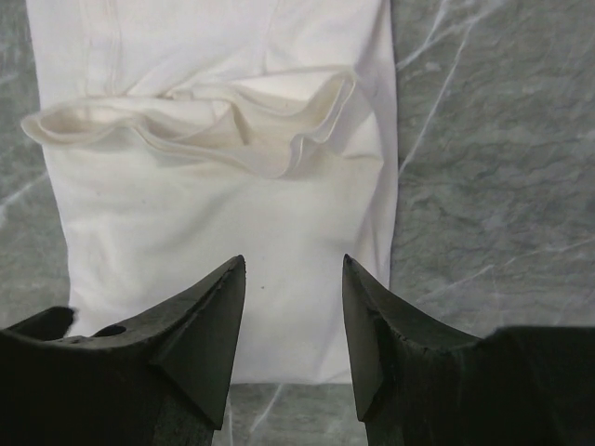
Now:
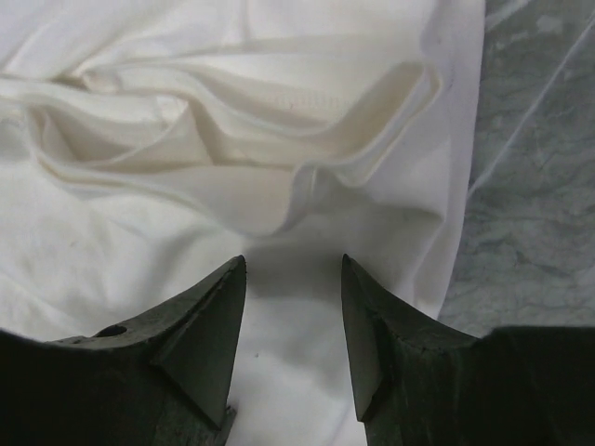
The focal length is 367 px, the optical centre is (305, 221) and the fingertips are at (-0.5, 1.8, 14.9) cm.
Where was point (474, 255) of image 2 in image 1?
[412, 211]
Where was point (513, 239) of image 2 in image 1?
[435, 198]
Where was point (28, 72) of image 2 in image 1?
[141, 93]
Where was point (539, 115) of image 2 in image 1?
[437, 116]
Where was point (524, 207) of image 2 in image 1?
[439, 175]
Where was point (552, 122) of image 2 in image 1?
[445, 120]
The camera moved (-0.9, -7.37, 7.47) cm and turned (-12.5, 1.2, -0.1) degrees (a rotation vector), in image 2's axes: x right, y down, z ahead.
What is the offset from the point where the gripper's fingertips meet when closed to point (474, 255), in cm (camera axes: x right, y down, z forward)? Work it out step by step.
In image 1: (412, 211)
Lens distortion: small
Without the rotation = (412, 211) rotated by (12.5, -1.2, 0.1) degrees = (407, 130)
Shift in y = 130 - 255 = -125 px
Pixels from centre = 130 - 221 = -91 px
Depth = (focal length × move down - pixels from centre × move ahead) / shift = (367 × (-7.37) - (-91) × 7.47) / (-125) = (-2704.79 - (-679.77)) / (-125) = -2025.02 / (-125) = 16.2 cm
Right of the camera = (x - centre x) × depth / focal length = (474 - 305) × 16.2 / 367 = 7.5 cm
Down from the camera = (y - centre y) × depth / focal length = (255 - 221) × 16.2 / 367 = 1.5 cm
From the fingertips = (right, down, depth) - fingertips = (7.5, 1.5, 16.2) - (-0.5, 1.8, 14.9) = (8.0, -0.3, 1.3) cm
If I closed now, would that point be between the fingertips? no
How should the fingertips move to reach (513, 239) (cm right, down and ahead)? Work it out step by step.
In image 1: (435, 198)
Lens distortion: small
Without the rotation = (435, 198) rotated by (12.5, -1.2, 0.1) degrees = (431, 116)
Shift in y = 116 - 239 = -123 px
Pixels from centre = 116 - 221 = -105 px
Depth = (focal length × move down - pixels from centre × move ahead) / shift = (367 × (-7.37) - (-105) × 7.47) / (-123) = (-2704.79 - (-784.35)) / (-123) = -1920.44 / (-123) = 15.6 cm
Right of the camera ≈ 9.0 cm
Down from the camera ≈ 0.8 cm
From the fingertips = (right, down, depth) - fingertips = (9.0, 0.8, 15.6) - (-0.5, 1.8, 14.9) = (9.5, -1.0, 0.7) cm
If I closed now, would that point be between the fingertips? no
